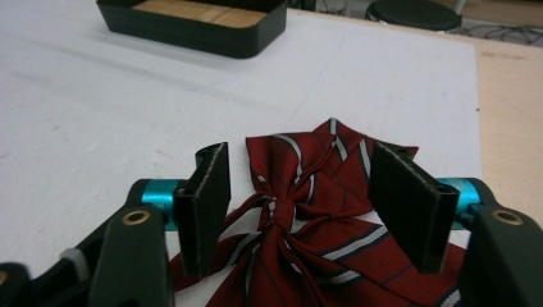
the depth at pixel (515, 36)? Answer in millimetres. 1851
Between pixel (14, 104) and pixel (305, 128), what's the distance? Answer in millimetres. 229
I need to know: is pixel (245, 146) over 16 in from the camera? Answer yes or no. No
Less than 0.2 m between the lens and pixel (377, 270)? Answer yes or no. Yes
